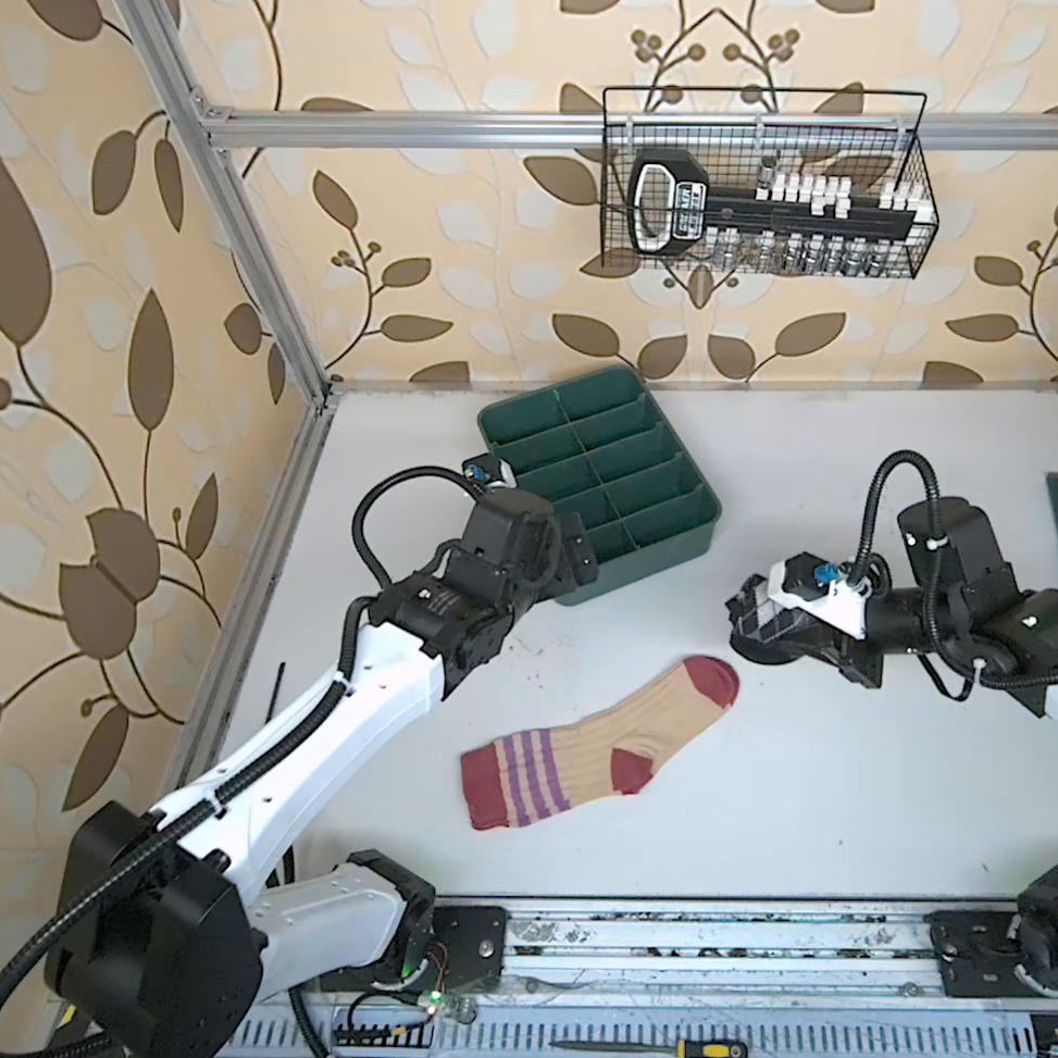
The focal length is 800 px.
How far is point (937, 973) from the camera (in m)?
0.741
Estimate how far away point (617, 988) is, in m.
0.734
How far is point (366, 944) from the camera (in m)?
0.614
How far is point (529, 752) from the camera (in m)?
0.867
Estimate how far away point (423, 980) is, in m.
0.729
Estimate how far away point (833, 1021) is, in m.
0.720
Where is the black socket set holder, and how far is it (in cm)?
(673, 208), 85.1 cm
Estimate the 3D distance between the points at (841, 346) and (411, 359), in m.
0.651
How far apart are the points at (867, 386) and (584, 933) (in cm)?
85.4
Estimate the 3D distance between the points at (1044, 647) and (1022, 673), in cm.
2.4
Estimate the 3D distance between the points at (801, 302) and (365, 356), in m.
0.658
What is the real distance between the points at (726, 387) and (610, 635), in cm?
46.0
